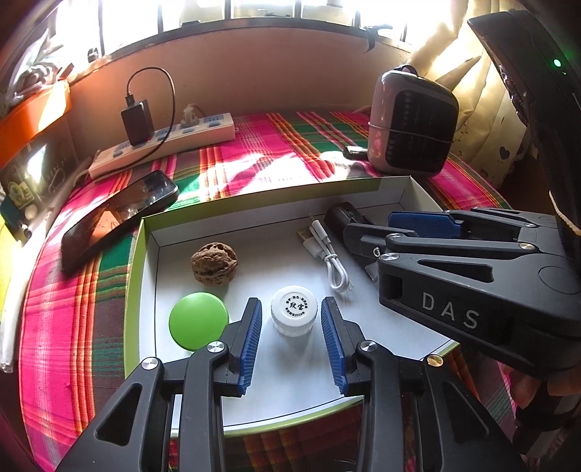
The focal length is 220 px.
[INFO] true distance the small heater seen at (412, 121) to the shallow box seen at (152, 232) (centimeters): 27.6
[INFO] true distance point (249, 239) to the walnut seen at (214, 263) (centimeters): 4.8
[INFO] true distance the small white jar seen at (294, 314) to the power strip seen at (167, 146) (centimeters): 30.0
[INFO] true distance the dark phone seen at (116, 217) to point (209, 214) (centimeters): 12.0
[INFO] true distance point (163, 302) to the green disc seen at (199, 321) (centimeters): 5.6
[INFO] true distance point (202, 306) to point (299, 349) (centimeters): 6.2
